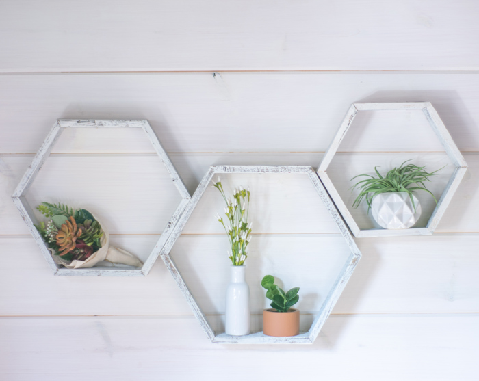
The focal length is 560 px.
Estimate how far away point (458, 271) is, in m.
1.034
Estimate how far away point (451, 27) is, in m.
1.029
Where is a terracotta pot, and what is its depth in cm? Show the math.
Position in the image: (280, 323)
Endpoints: (263, 322), (298, 323)
Size in pixels = √((298 - 263)² + (323 - 322)²) = 35 px
Actual size ≈ 6.1 cm
Distance = focal length × actual size / size in pixels = 560 × 6.1 / 35 = 97.6 cm
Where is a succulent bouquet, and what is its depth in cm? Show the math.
Position in the image: (79, 238)
Endpoints: (37, 209), (140, 265)
Size in pixels = √((140 - 37)² + (265 - 209)²) = 117 px
Actual size ≈ 20.5 cm
Distance = focal length × actual size / size in pixels = 560 × 20.5 / 117 = 98.1 cm
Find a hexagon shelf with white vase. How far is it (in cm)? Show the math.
Position in the image: (269, 249)
Endpoints: (165, 263), (352, 237)
Size in pixels = √((352 - 165)² + (263 - 237)²) = 189 px
Actual size ≈ 34.2 cm
Distance = focal length × actual size / size in pixels = 560 × 34.2 / 189 = 101.3 cm
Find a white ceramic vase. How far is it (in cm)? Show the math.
Position in the image: (237, 304)
Endpoints: (237, 335), (238, 266)
Size in pixels = √((238 - 237)² + (335 - 266)²) = 69 px
Actual size ≈ 12.0 cm
Distance = focal length × actual size / size in pixels = 560 × 12.0 / 69 = 97.4 cm
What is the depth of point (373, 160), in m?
1.026
